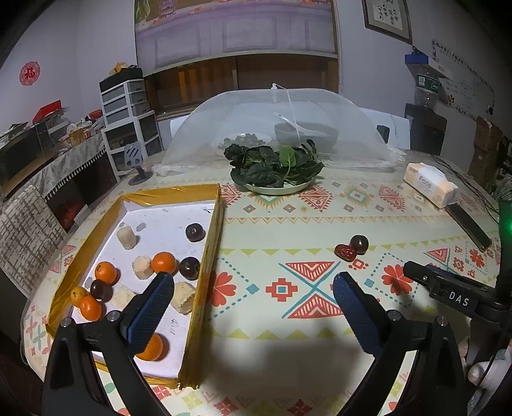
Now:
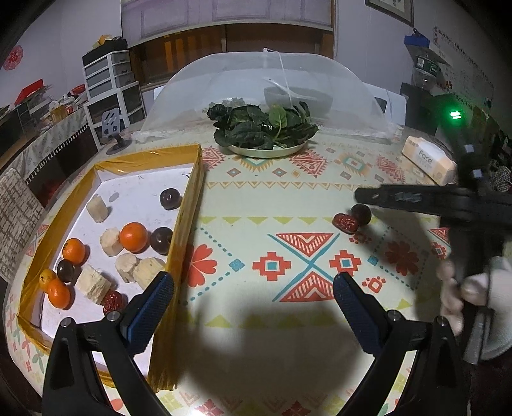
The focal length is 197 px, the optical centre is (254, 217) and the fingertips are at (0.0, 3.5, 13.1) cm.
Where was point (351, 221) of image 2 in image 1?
[349, 250]
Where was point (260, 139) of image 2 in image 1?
[272, 178]
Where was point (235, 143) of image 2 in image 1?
[249, 182]
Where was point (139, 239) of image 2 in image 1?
[170, 266]
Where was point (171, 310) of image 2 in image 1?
[198, 324]
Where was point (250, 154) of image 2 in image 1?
[263, 191]
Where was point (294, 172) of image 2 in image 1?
[303, 208]
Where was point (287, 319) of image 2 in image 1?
[294, 332]
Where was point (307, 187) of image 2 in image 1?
[313, 221]
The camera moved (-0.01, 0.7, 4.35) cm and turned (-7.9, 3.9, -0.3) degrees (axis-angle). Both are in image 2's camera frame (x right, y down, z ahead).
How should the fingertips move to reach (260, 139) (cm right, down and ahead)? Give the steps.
In image 1: (272, 178)
Lens distortion: too large to triangulate
Depth ≈ 30.9 cm
Right of the camera ≈ 1.0 cm
Down from the camera ≈ -12.8 cm
From the fingertips = (right, down, depth) - fingertips = (1.0, -12.8, 30.9) - (0.0, 3.5, 13.1) = (1.0, -16.3, 17.8) cm
Is that point where the fingertips would close? no
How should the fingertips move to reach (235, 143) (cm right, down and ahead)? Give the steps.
In image 1: (249, 182)
Lens distortion: too large to triangulate
Depth ≈ 31.9 cm
Right of the camera ≈ -3.3 cm
Down from the camera ≈ -12.5 cm
From the fingertips = (right, down, depth) - fingertips = (-3.3, -12.5, 31.9) - (0.0, 3.5, 13.1) = (-3.3, -16.0, 18.8) cm
Is that point where the fingertips would close? no
